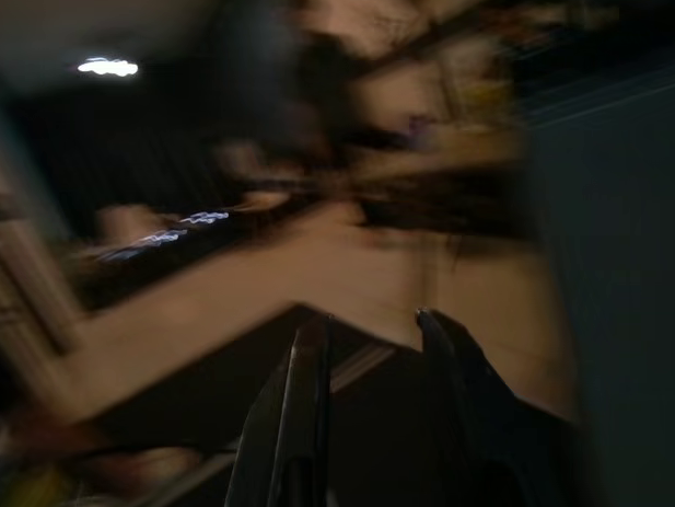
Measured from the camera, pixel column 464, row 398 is 0.075 m away.
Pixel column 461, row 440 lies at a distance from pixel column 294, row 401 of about 0.028 m.
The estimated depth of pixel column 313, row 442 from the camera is 0.071 m.
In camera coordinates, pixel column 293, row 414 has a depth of 0.074 m.
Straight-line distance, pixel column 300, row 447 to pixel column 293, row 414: 0.006 m.
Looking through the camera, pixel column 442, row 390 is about 0.081 m away.
